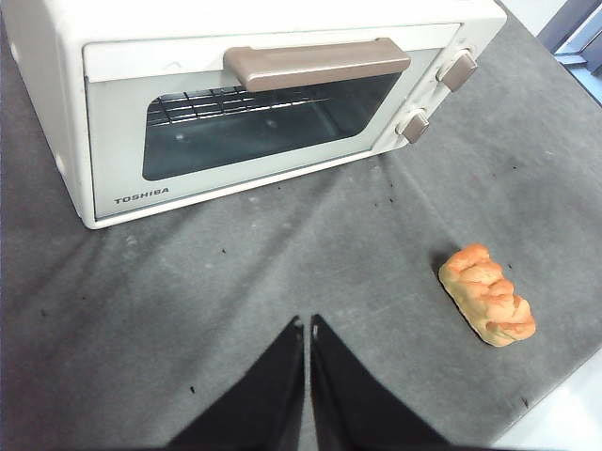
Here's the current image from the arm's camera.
For the golden-orange bread, the width is 6 cm.
The maximum extent of the golden-orange bread is roughly 10 cm.
The golden-orange bread lies at roughly 43 cm from the camera.
